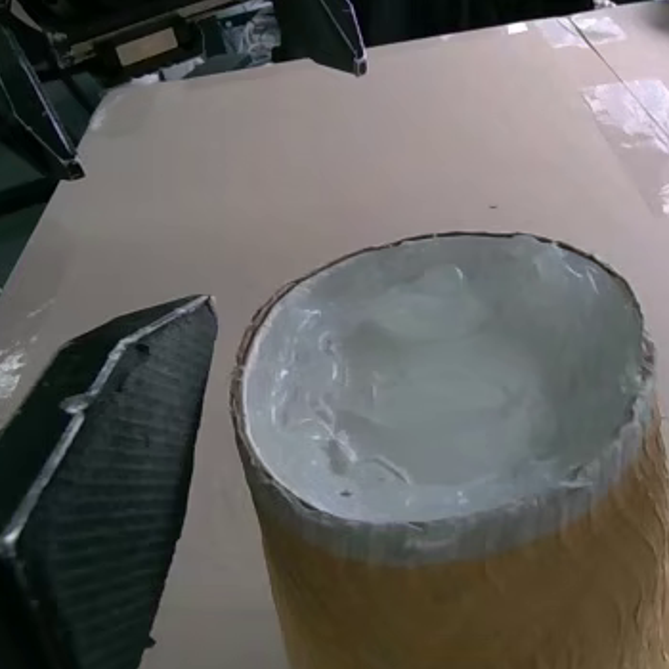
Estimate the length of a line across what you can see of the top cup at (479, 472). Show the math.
Actual size ≈ 4.9 cm
Endpoints: (254, 503), (663, 448)
Size in pixels = √((663 − 254)² + (503 − 448)²) = 413 px
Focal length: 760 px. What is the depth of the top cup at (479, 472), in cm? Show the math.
Depth = focal length × actual size / size in pixels = 760 × 4.9 / 413 = 9.0 cm
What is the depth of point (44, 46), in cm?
21.5
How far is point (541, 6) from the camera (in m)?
0.998
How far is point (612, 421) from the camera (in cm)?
8.4
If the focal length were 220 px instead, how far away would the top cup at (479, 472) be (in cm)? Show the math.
Depth = focal length × actual size / size in pixels = 220 × 4.9 / 413 = 2.6 cm
